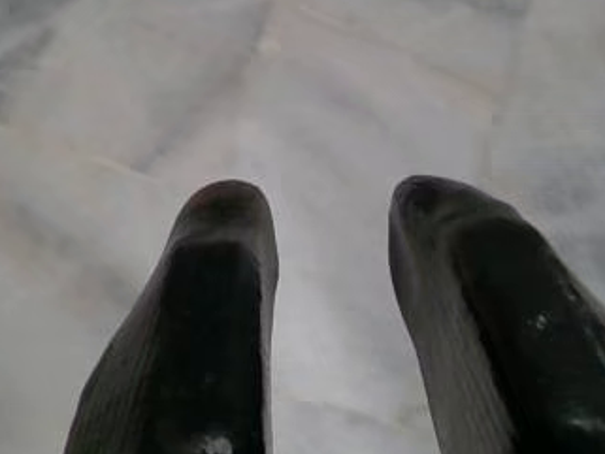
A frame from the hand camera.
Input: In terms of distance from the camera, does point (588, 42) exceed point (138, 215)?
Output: yes
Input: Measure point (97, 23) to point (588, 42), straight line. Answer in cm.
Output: 59.3 cm
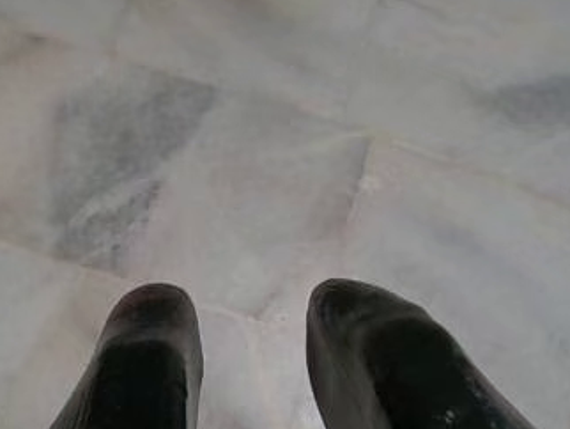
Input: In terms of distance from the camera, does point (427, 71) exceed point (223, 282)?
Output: yes
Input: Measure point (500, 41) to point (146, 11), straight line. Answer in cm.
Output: 43.8 cm
